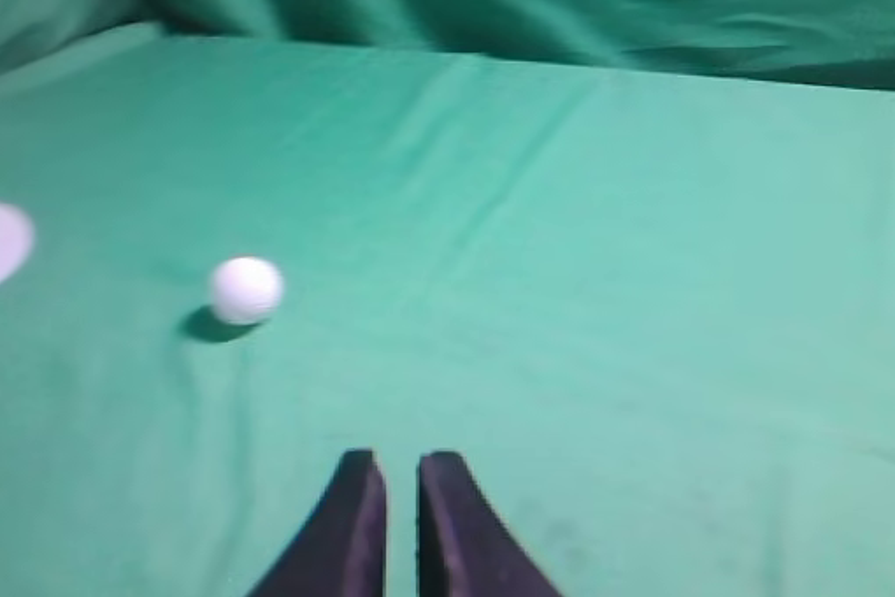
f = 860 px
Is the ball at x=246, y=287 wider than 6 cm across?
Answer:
no
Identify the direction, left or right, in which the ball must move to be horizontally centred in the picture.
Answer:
right
